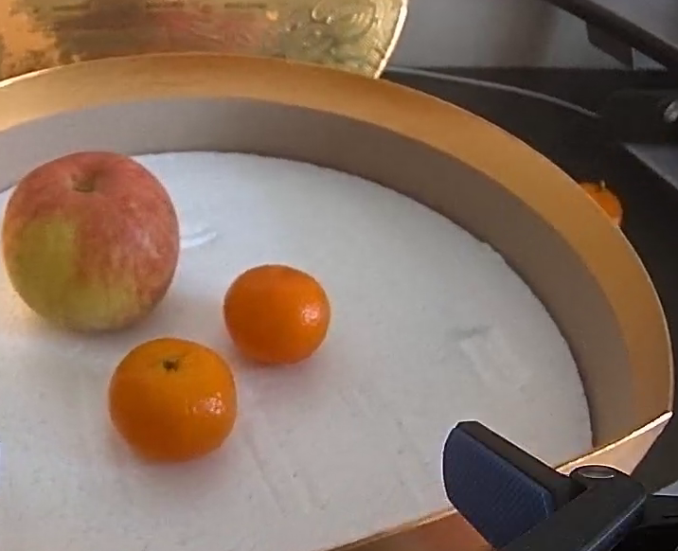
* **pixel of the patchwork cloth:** Not in the image.
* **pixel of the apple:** (90, 239)
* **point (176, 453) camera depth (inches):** 9.7
